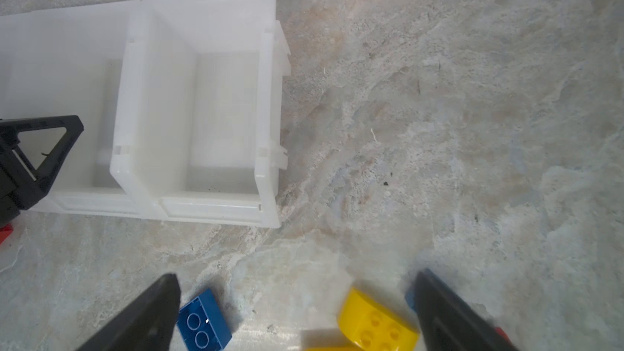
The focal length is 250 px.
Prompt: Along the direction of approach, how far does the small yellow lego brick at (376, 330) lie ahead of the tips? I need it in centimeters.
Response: 5.5

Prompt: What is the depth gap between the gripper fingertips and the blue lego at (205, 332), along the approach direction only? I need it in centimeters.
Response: 6.9

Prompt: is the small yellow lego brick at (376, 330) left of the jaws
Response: No

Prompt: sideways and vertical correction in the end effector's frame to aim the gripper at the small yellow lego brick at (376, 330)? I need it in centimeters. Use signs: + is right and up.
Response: (6.5, -12.8)

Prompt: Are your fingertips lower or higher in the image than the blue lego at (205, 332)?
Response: Higher

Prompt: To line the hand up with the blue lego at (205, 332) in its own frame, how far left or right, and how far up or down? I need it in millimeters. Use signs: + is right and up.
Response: (-81, -153)

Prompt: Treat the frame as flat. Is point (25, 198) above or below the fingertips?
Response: Above

